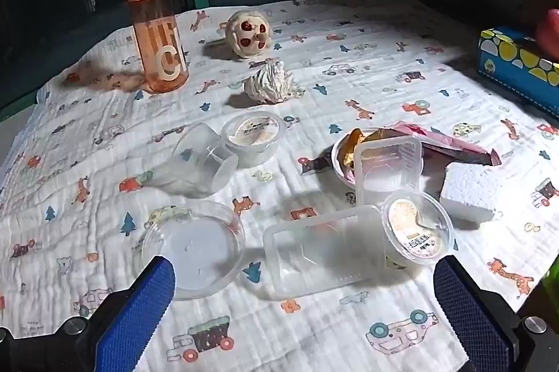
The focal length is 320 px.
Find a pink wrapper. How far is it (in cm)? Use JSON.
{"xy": [448, 142], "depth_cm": 30.2}
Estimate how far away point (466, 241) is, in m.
0.256
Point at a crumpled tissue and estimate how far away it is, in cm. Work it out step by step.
Position in the image: (270, 83)
Endpoints: (257, 68), (282, 102)
Apparent span = √((282 - 257)² + (102 - 68)²) = 42 px
True span ≈ 5.7 cm
Depth = focal length · true span / apparent span = 320 · 5.7 / 42 = 43.4 cm
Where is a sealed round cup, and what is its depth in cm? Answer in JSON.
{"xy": [415, 228], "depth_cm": 25.2}
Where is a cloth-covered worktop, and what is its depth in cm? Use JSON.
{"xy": [302, 360], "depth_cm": 19.7}
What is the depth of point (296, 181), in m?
0.329
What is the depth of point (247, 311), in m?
0.229
